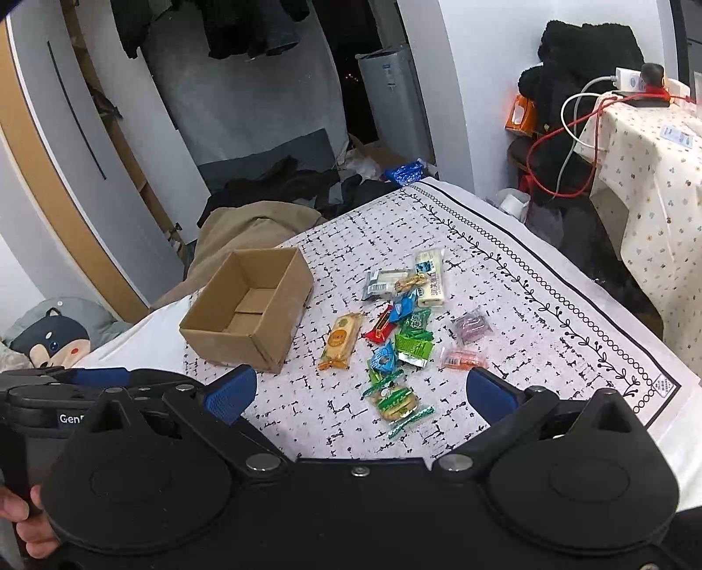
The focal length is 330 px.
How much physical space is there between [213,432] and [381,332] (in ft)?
1.392

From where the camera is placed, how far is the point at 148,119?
1447 millimetres

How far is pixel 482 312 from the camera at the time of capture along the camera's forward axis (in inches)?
18.15

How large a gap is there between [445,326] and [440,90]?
0.896 metres

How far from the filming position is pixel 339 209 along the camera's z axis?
1.661 m

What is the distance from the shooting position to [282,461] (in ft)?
0.182

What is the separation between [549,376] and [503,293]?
16.3 cm

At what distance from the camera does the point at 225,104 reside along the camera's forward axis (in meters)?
1.699

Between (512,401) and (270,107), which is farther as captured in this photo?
(270,107)

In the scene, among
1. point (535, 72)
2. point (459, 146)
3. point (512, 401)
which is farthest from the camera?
point (459, 146)

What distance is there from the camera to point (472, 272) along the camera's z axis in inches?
21.02

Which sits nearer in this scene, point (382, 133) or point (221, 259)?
point (221, 259)

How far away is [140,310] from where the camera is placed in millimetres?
1092

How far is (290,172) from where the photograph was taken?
192.8 cm

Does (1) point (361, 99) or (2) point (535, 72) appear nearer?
(2) point (535, 72)

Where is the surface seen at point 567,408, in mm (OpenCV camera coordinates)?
(61, 36, 77)

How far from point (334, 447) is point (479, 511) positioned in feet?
1.255

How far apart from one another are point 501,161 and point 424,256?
0.783 metres

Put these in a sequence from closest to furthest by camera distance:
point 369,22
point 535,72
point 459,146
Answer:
point 535,72
point 459,146
point 369,22

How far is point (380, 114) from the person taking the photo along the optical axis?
167.2 cm

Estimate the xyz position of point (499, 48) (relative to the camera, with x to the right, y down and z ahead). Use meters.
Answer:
(0.469, -0.805, 0.805)

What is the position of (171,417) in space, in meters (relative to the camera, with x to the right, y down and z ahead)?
(-0.051, 0.035, 0.073)

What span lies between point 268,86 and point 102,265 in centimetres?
149.7
